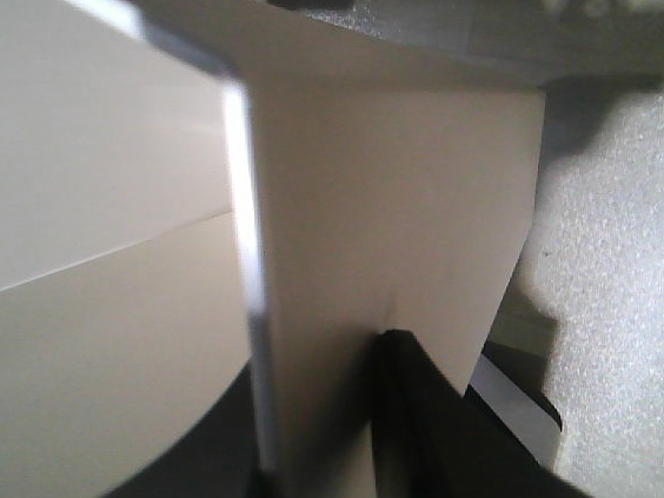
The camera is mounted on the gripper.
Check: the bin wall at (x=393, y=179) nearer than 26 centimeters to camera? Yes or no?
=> Yes.
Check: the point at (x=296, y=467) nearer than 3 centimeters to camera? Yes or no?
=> No.
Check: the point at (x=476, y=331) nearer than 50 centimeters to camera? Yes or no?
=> Yes.
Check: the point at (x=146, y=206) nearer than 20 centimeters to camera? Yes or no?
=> No.
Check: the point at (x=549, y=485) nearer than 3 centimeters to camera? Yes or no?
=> No.
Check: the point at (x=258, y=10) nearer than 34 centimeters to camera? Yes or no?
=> Yes.
